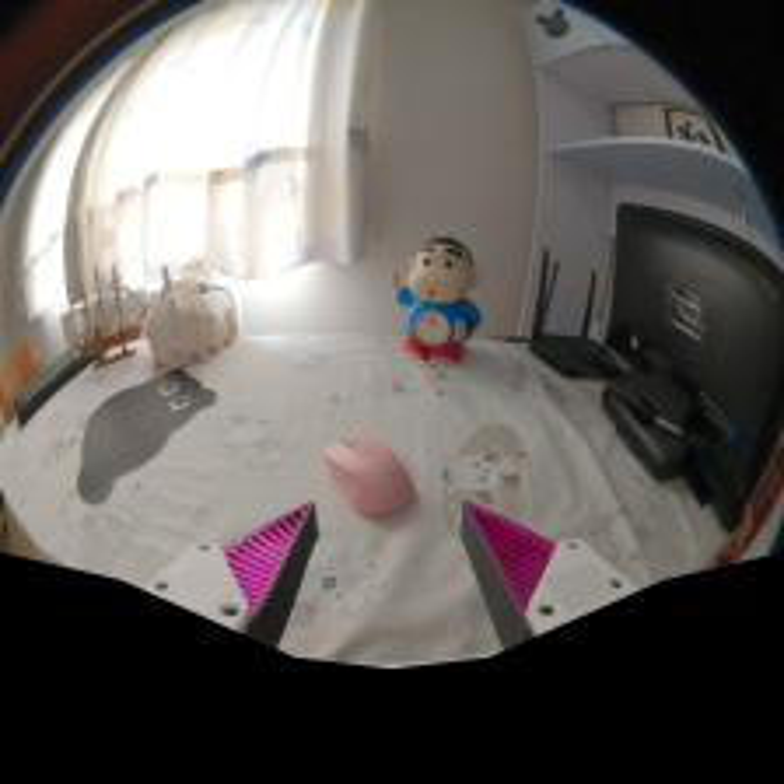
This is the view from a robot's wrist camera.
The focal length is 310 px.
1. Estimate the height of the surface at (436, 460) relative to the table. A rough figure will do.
0 centimetres
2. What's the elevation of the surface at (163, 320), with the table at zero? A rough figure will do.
10 centimetres
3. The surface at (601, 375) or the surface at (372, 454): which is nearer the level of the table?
The surface at (601, 375)
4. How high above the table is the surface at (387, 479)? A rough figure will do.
3 centimetres
